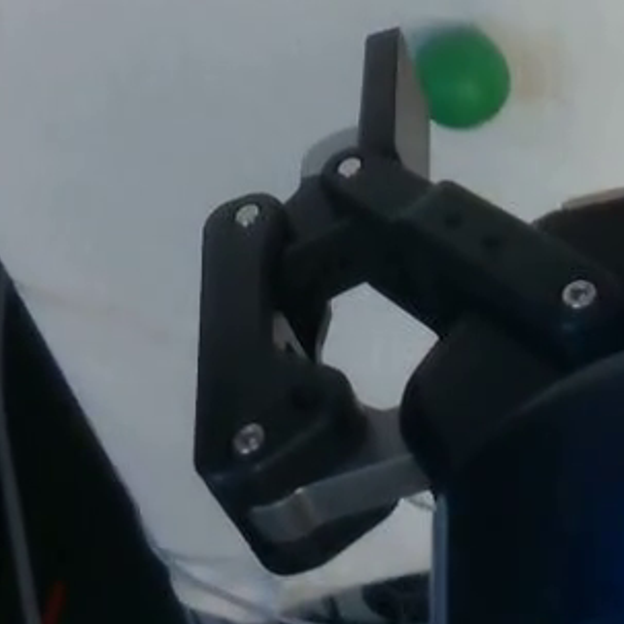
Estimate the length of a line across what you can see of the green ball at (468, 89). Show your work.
True span ≈ 4.2 cm
Edge pixels: (451, 30), (479, 125)
Span in pixels = √((479 - 451)² + (125 - 30)²) = 99 px
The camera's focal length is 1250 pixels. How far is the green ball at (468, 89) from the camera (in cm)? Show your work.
Depth = focal length · true span / span in pixels = 1250 · 4.2 / 99 = 53.0 cm
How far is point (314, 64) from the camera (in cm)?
56.4
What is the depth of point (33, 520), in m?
1.158
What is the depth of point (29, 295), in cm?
68.3
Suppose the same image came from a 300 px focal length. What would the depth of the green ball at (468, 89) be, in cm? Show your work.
Depth = focal length · true span / span in pixels = 300 · 4.2 / 99 = 12.7 cm
